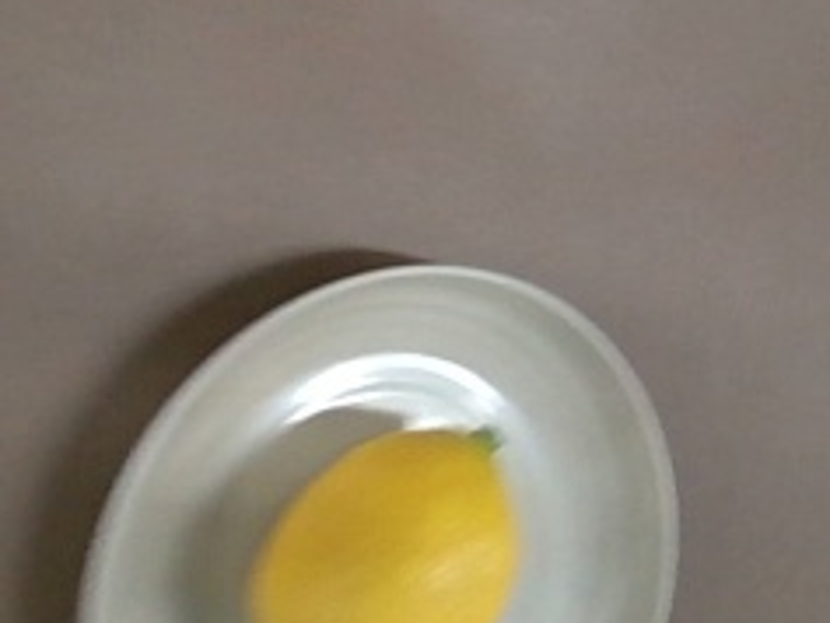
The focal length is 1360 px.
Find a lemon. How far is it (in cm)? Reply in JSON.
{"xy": [386, 572], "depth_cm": 35.0}
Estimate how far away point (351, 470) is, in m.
0.373
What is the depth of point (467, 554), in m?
0.355
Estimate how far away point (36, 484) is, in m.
0.372
